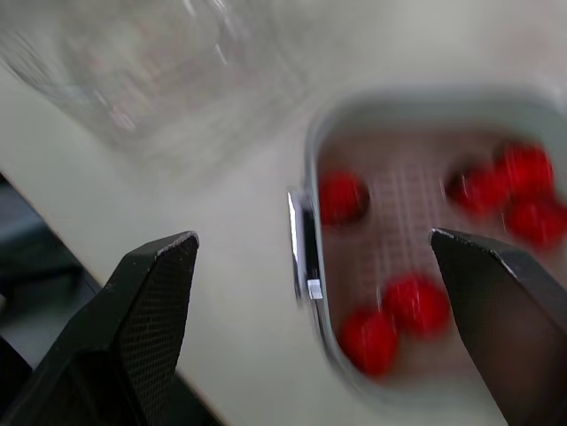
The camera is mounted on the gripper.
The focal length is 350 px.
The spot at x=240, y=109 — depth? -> 24.7cm.
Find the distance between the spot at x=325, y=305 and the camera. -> 14.2cm.
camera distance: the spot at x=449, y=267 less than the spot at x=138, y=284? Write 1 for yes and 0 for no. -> 0
